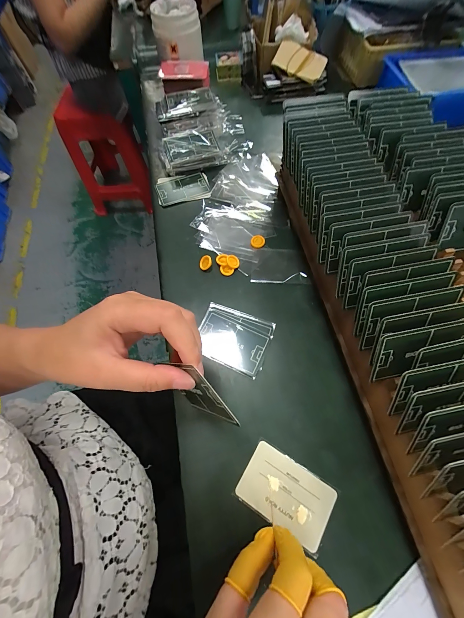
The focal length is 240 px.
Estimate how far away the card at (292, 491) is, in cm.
23.6
